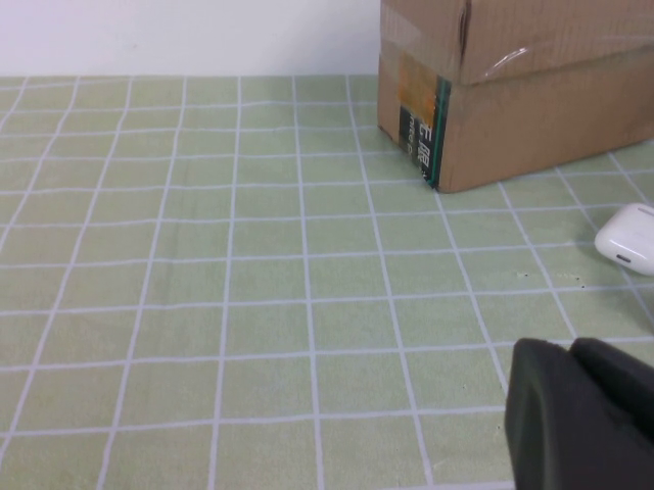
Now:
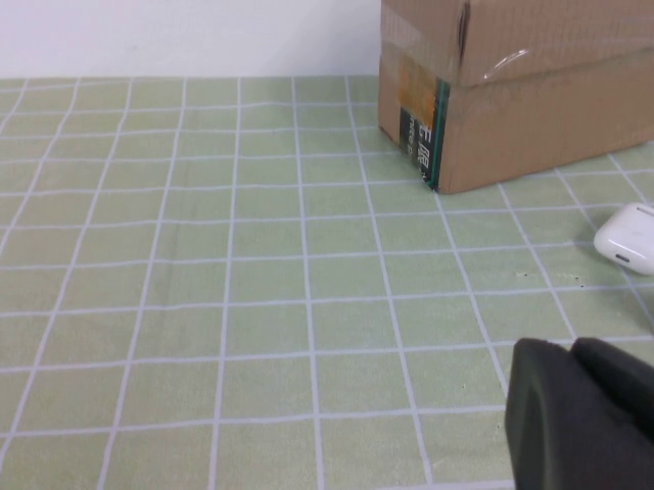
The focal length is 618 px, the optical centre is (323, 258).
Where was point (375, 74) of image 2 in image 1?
[375, 72]
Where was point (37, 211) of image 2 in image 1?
[36, 210]
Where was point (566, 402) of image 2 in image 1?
on the gripper
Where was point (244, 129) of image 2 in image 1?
[244, 128]
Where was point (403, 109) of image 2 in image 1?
[403, 108]
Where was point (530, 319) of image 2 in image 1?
[531, 319]
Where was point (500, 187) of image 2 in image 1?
[500, 186]
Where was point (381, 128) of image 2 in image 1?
[381, 127]
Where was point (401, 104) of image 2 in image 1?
[401, 103]
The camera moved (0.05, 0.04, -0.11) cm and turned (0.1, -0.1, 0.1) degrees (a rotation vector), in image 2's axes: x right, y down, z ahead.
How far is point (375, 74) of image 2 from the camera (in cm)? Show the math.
In image 1: (375, 72)
Lens distortion: small
Corrected for the turn = (375, 72) rotated by (-0.1, 0.1, -0.1) degrees = (376, 73)
Disparity in x = 376 - 375 = 1 px, too small to triangulate
Estimated depth ~ 59.1 cm
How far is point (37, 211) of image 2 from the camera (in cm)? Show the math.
In image 1: (36, 210)
Lens distortion: small
Corrected for the turn = (36, 210) rotated by (-0.1, 0.1, -0.1) degrees = (37, 212)
Disparity in y = 212 - 211 = 1 px, too small to triangulate
Estimated depth ~ 43.9 cm
